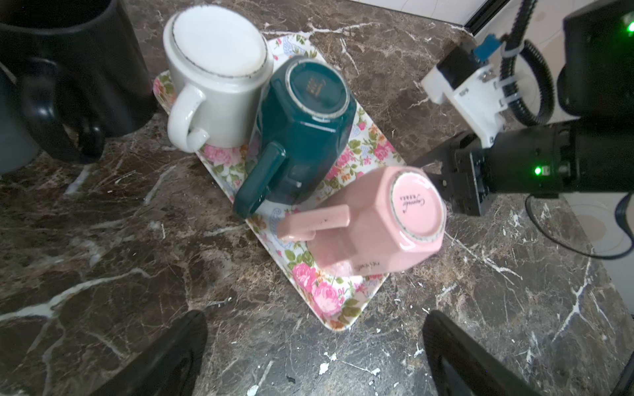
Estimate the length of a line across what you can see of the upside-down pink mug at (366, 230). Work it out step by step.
True span ≈ 12.5 cm
Edge pixels: (314, 258), (439, 194)
Apparent span = sqrt((439 - 314)^2 + (258 - 194)^2) = 140 px
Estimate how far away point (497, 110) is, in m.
0.205
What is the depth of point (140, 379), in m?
0.061
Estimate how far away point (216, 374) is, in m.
0.176
